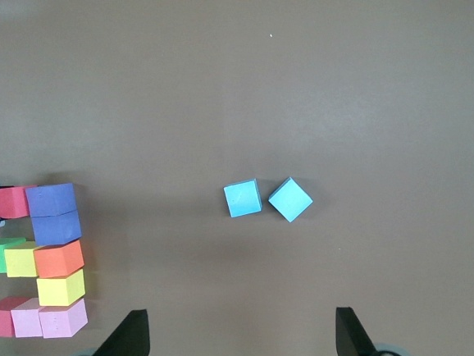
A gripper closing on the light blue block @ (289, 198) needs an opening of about 2.3 inches.
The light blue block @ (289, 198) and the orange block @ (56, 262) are 19.4 inches apart.
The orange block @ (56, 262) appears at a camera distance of 25.4 inches.
